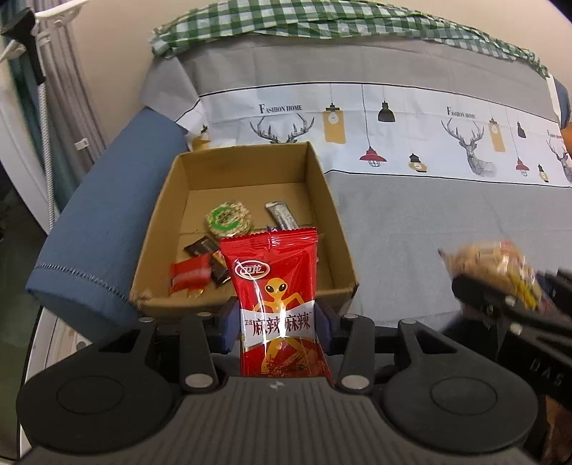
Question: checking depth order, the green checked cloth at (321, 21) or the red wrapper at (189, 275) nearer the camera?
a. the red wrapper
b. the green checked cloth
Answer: a. the red wrapper

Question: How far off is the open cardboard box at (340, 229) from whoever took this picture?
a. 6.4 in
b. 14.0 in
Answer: b. 14.0 in

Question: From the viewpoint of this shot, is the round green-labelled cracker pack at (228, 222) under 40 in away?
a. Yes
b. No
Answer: a. Yes

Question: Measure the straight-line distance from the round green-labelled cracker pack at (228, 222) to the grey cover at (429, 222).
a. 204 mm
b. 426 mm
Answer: b. 426 mm

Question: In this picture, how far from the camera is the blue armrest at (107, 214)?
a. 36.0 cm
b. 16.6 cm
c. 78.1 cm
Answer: a. 36.0 cm

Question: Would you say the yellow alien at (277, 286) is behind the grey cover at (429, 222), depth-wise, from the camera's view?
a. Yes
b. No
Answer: b. No

